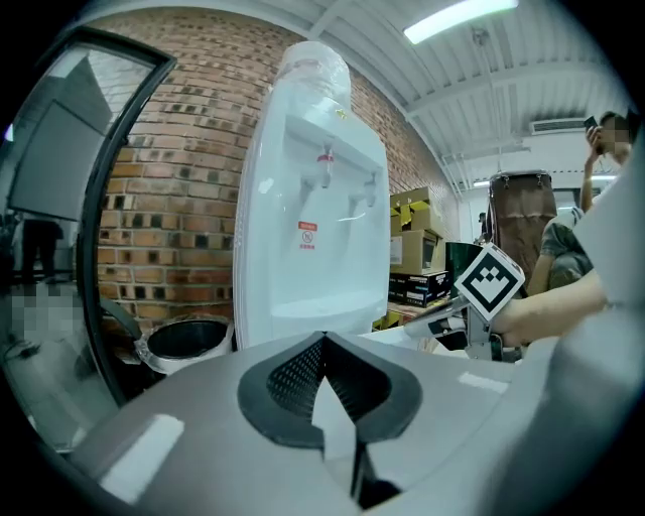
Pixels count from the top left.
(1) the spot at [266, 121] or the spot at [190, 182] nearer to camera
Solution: spot at [266, 121]
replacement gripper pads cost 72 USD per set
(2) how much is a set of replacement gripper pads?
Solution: 72 USD
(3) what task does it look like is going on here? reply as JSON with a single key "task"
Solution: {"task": "using a gripper near a water dispenser"}
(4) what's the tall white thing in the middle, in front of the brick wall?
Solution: It's a water dispenser with a bottle on top.
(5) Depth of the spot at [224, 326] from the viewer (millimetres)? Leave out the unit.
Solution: 405
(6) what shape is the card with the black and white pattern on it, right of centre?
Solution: square, tilted like a diamond
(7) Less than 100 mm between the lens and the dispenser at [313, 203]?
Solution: Nope
